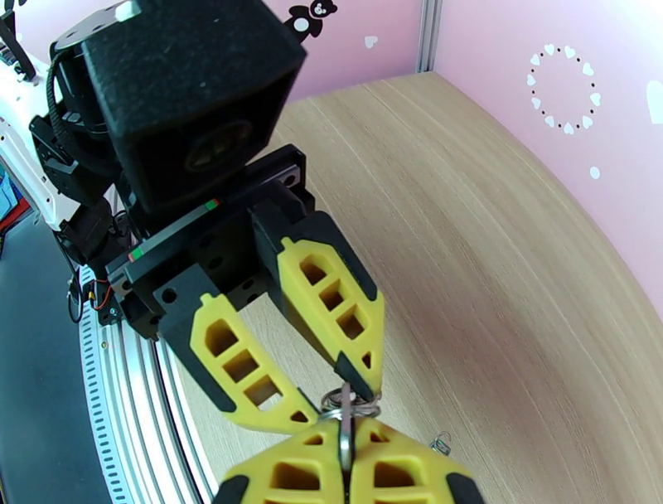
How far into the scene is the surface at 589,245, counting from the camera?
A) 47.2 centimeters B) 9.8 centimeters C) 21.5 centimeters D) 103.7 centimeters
A) 47.2 centimeters

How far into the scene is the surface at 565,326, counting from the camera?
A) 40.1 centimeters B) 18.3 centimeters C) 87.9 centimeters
A) 40.1 centimeters

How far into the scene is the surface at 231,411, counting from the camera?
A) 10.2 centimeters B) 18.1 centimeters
A) 10.2 centimeters

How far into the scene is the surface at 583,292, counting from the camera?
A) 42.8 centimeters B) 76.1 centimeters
A) 42.8 centimeters

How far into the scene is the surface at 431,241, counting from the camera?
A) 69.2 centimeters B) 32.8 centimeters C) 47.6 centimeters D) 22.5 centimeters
C) 47.6 centimeters

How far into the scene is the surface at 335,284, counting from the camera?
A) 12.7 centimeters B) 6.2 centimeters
A) 12.7 centimeters

